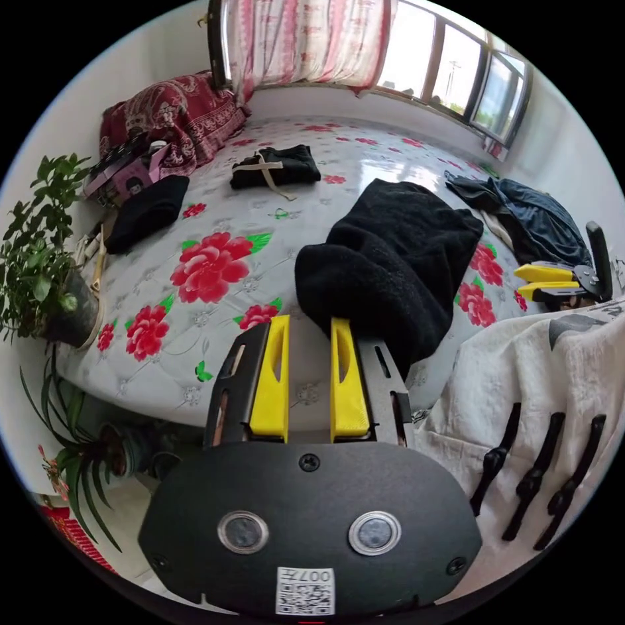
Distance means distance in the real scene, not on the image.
1. Estimate the distance that separates the spot at pixel (194,419) and the spot at pixel (348,451).
28.4 centimeters
2. Please determine whether the spot at pixel (312,356) is closer to the camera than the spot at pixel (148,290).
Yes
3. Depth check: which is nearer the camera, the spot at pixel (280,231) or the spot at pixel (372,193)?
The spot at pixel (280,231)
4. Tell me how far it is between the spot at pixel (280,231) and the spot at pixel (403,171).
63.2 centimeters
5. Let me know the depth of the spot at pixel (348,451).
4.8 centimeters
6. Are the camera and the spot at pixel (403,171) more than 30 centimeters apart?
Yes
7. Between the spot at pixel (312,356) and the spot at pixel (148,290), what's the distance?
37.8 centimeters
8. Guess how far the spot at pixel (194,419) is from the lens.
22.0 centimeters
